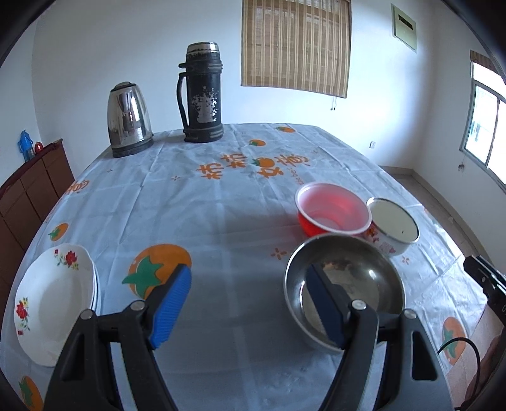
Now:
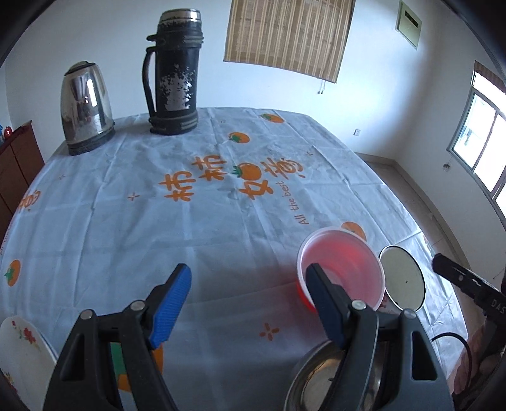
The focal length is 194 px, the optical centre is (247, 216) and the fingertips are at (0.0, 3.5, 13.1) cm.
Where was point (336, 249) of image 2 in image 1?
[330, 200]
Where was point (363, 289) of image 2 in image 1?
[352, 224]
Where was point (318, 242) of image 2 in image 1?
[313, 194]
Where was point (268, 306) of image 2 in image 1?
[277, 238]
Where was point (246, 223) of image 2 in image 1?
[262, 190]
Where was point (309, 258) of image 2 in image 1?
[307, 207]
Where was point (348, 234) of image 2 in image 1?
[338, 187]
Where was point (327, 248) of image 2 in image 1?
[322, 200]
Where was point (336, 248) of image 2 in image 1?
[330, 200]
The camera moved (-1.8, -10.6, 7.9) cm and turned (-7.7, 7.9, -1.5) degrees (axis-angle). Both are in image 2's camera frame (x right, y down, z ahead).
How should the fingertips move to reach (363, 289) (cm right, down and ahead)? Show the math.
Same point in image 1: (352, 224)
Lens distortion: too large to triangulate
Depth ≈ 19.1 cm
Right of the camera ≈ 14.0 cm
Down from the camera ≈ 8.9 cm
Offset = (right, down, depth) - fingertips = (14.0, 8.9, 19.1) - (0.0, 3.5, 13.1) = (14.0, 5.4, 6.0) cm
Between the fingers? no
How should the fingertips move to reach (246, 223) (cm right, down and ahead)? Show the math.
Same point in image 1: (262, 190)
Lens distortion: small
Without the rotation = (262, 190) rotated by (7.7, -7.9, 1.5) degrees = (236, 163)
Shift in y = 163 - 223 = -60 px
Pixels from centre = 163 - 216 = -53 px
Depth = (focal length · move down - pixels from centre · move ahead) / shift = (194 · (-10.6) - (-53) · 7.9) / (-60) = (-2056.4 - (-418.7)) / (-60) = -1637.7 / (-60) = 27.3 cm
Right of the camera = (x - centre x) · depth / focal length = (246 - 247) · 27.3 / 194 = -0.1 cm
Down from the camera = (y - centre y) · depth / focal length = (223 - 216) · 27.3 / 194 = 1.0 cm
Offset = (right, down, depth) - fingertips = (-0.1, 1.0, 27.3) - (0.0, 3.5, 13.1) = (-0.1, -2.5, 14.2) cm
Between the fingers? no
